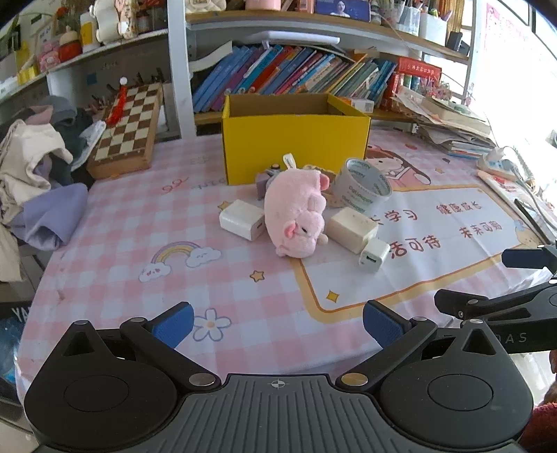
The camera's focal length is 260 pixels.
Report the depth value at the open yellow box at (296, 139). The open yellow box at (296, 139) sits about 38cm away.
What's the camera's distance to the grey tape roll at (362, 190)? Maybe 32cm.
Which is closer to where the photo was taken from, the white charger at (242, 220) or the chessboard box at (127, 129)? Should be the white charger.
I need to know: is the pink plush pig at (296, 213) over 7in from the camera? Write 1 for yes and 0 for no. 1
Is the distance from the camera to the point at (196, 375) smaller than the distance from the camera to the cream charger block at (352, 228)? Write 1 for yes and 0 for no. 1
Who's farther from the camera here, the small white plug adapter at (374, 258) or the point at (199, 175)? My answer is the point at (199, 175).
